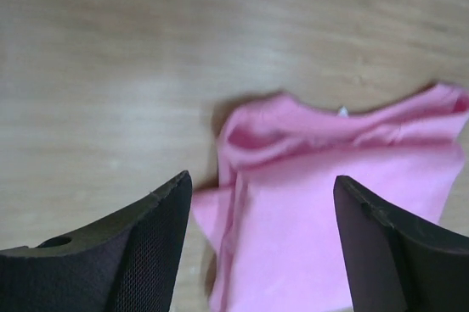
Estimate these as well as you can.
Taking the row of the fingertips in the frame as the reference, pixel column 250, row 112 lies above it.
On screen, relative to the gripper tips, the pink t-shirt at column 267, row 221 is lower.
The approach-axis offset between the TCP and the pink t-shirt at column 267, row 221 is 2.5 centimetres.
